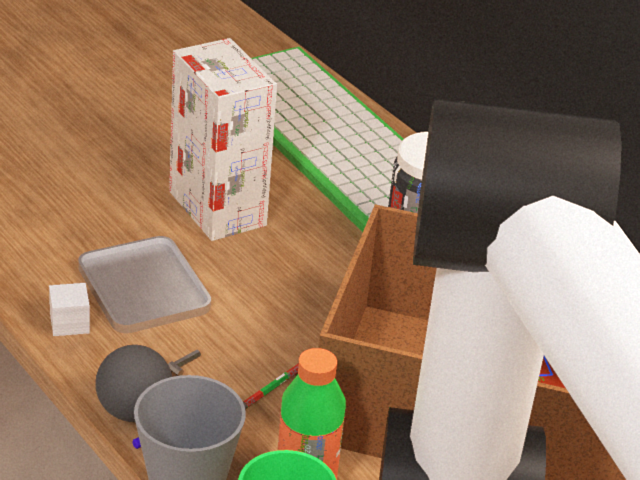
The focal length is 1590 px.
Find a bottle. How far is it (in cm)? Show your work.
Pixel: (314, 409)
Opposite edges: (308, 453), (319, 349)
Apparent size = √((319 − 308)² + (453 − 349)²) = 105 px
Real size ≈ 8.6 cm
Depth = focal length × real size ÷ apparent size = 1590 × 8.6 ÷ 105 = 130.2 cm
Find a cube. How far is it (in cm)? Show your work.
Pixel: (69, 309)
Opposite edges: (67, 284), (71, 334)
Apparent size = √((71 − 67)² + (334 − 284)²) = 50 px
Real size ≈ 4.6 cm
Depth = focal length × real size ÷ apparent size = 1590 × 4.6 ÷ 50 = 146.3 cm
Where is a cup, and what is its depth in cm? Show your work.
Pixel: (189, 426)
Opposite edges: (137, 427), (242, 427)
Apparent size = 242 − 137 = 105 px
Real size ≈ 8.4 cm
Depth = focal length × real size ÷ apparent size = 1590 × 8.4 ÷ 105 = 127.2 cm
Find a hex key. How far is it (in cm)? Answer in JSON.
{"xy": [183, 361], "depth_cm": 144.5}
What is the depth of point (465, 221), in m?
0.947
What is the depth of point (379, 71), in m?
2.048
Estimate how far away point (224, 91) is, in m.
1.511
